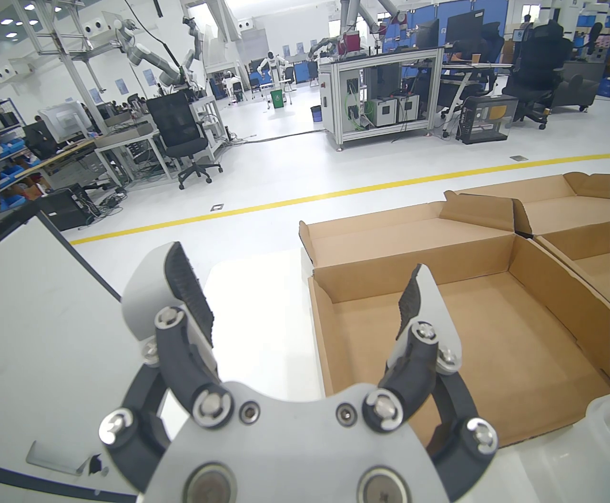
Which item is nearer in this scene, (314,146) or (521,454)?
(521,454)

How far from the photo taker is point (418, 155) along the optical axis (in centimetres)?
241.8

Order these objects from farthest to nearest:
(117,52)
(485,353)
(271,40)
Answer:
(271,40), (117,52), (485,353)

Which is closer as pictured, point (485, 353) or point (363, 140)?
point (485, 353)

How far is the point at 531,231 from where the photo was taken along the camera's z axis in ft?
1.038

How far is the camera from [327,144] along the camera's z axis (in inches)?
124.08

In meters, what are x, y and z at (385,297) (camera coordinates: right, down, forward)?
(0.138, 0.067, 0.356)

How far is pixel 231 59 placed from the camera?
5086 mm

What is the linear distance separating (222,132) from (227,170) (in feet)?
4.479

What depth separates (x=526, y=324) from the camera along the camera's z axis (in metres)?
0.279

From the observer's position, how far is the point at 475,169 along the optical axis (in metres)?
2.032

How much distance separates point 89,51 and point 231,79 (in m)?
3.258

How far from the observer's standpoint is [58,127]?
2.651 metres

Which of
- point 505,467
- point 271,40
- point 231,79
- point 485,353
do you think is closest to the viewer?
point 505,467

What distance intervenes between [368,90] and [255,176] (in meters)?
1.813

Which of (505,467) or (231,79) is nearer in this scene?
(505,467)

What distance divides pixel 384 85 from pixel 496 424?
3.639 m

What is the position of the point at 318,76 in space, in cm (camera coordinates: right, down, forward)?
(27.1, -229.7, 286.0)

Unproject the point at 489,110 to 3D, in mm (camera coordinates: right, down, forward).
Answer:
(2106, -1589, 2337)

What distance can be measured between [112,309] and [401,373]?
0.651 meters

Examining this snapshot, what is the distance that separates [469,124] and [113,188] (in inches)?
187.87

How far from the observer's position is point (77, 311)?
428 mm

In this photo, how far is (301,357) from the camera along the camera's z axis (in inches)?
12.58
